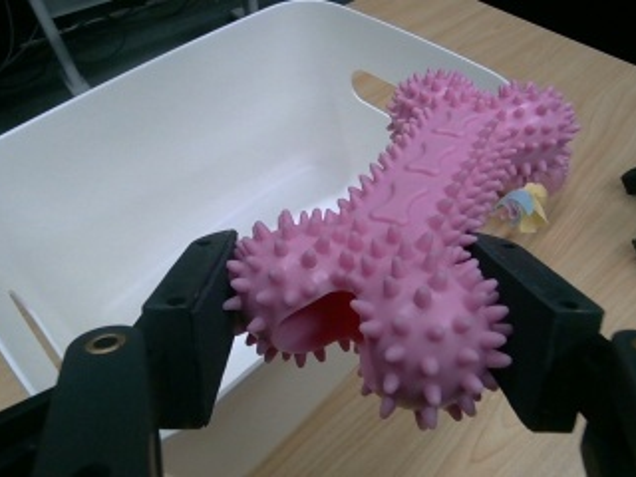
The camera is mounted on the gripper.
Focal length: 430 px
- the pink bone toy seen at (414,247) compared to the point at (497,80), nearer: The pink bone toy seen at (414,247).
- the point at (239,199) vs the point at (324,279) nearer camera: The point at (324,279).
- the point at (376,62) depth value: 11.4 inches.
- distance from the point at (324,279) to the point at (4,46): 82.1 inches.
- the point at (90,372) depth value: 2.3 inches.
